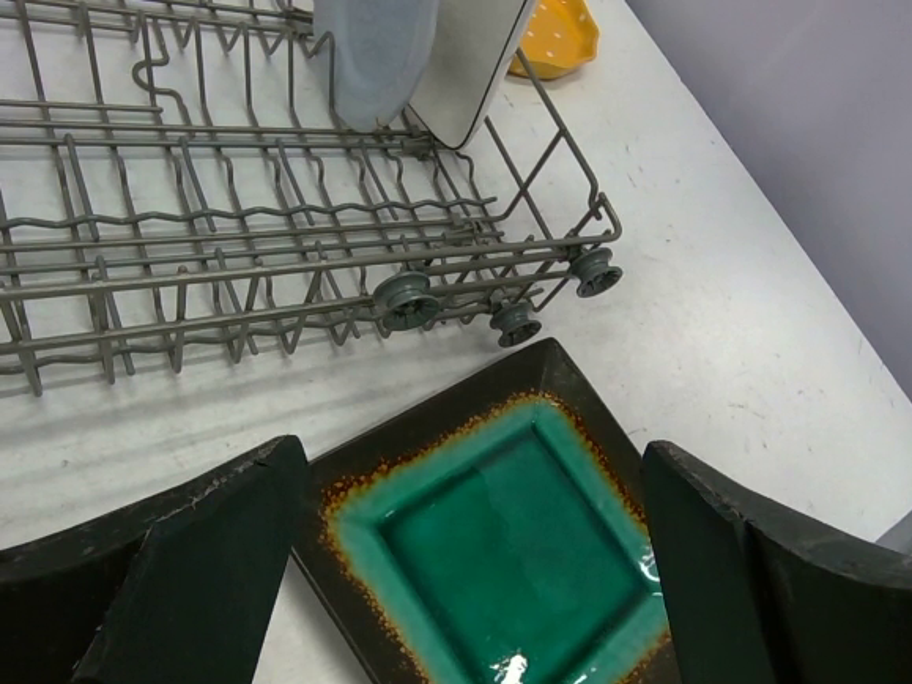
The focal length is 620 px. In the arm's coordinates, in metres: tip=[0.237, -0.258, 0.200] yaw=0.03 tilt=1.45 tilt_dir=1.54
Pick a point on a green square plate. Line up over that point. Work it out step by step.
Green square plate: pixel (474, 550)
Spot straight below the gripper: (309, 605)
Error right in the picture ≈ 0.079 m
Error up in the picture ≈ 0.035 m
Picture right, in the arm's axes = (cos(yaw), sin(yaw)) = (cos(0.03), sin(0.03)) = (1.000, 0.030)
Picture up, in the arm's axes = (-sin(yaw), cos(yaw)) = (-0.030, 1.000)
Move = error right · picture right + error up · picture up = 0.079 · (1.000, 0.030) + 0.035 · (-0.030, 1.000) = (0.078, 0.037) m
Target = tip + move = (0.237, -0.258) + (0.078, 0.037) = (0.315, -0.221) m
Length of the move = √(0.078² + 0.037²) = 0.086 m
Lined up before the move (within 0.02 m)? 0.086 ≥ 0.02, so no
